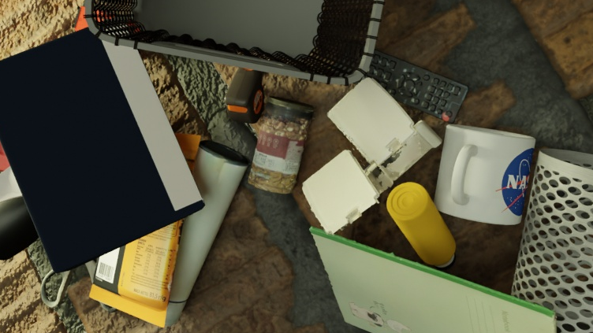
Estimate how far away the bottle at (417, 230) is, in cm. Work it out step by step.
Edge pixels: (397, 185), (449, 265)
Real size parallel to the image plane ≈ 10.1 cm
Size in the image = sqrt((449 - 397)^2 + (265 - 185)^2) = 95 px
Focal length ≈ 720 px
Distance from the camera = focal length * real size / size in the image = 720 * 10.1 / 95 = 76.5 cm
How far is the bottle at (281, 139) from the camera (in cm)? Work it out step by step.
Edge pixels: (288, 100), (264, 191)
Real size parallel to the image plane ≈ 11.0 cm
Size in the image = sqrt((288 - 264)^2 + (191 - 100)^2) = 94 px
Distance from the camera = focal length * real size / size in the image = 720 * 11.0 / 94 = 84.3 cm
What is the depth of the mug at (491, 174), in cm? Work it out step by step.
Edge pixels: (492, 129), (475, 222)
Real size parallel to the image plane ≈ 9.8 cm
Size in the image = sqrt((492 - 475)^2 + (222 - 129)^2) = 95 px
Distance from the camera = focal length * real size / size in the image = 720 * 9.8 / 95 = 74.3 cm
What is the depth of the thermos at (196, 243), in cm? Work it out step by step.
Edge pixels: (209, 141), (172, 325)
Real size parallel to the image plane ≈ 23.1 cm
Size in the image = sqrt((209 - 172)^2 + (325 - 141)^2) = 188 px
Distance from the camera = focal length * real size / size in the image = 720 * 23.1 / 188 = 88.5 cm
